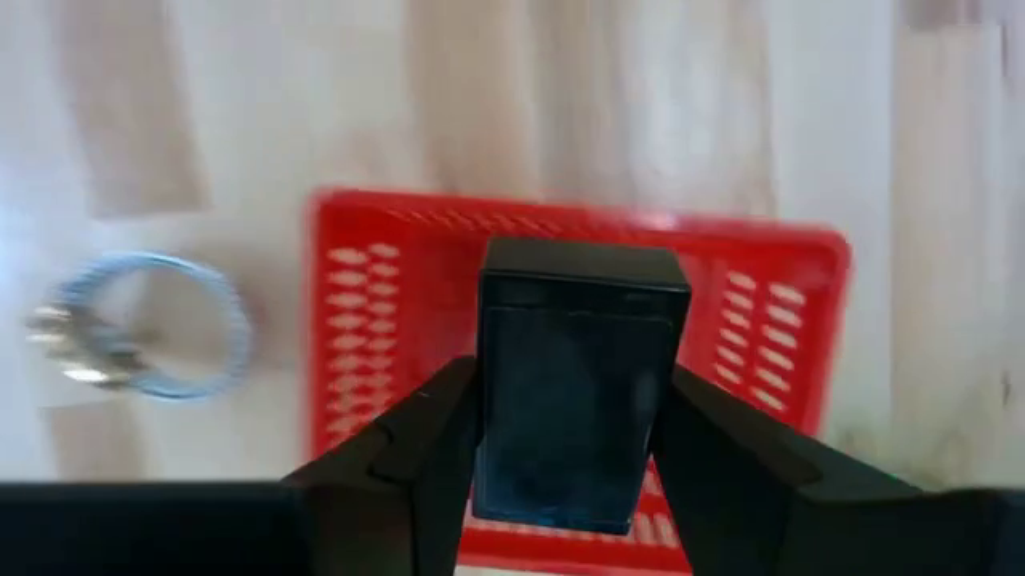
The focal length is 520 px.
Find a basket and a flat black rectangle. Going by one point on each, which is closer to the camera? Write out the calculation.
Basket: at (386, 304), depth ≈ 19.2 cm
Flat black rectangle: at (578, 386), depth ≈ 9.1 cm
Compare the depths: 9.1 < 19.2
Closer to the camera: flat black rectangle
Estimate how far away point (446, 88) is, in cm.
19.3
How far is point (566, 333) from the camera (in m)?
0.09
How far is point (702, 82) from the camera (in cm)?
19.0
